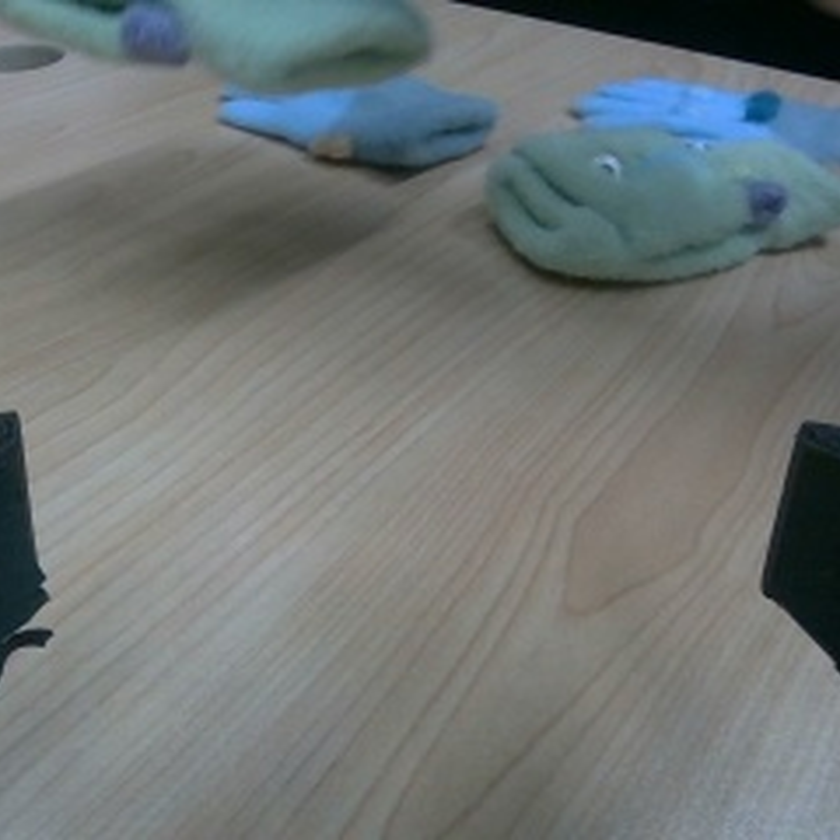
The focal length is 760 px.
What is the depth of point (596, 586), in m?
0.150
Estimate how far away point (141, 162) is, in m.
0.303
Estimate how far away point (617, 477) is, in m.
0.173
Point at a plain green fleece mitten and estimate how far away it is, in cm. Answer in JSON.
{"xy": [642, 204], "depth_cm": 22.7}
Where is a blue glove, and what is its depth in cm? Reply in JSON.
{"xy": [397, 124], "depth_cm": 29.0}
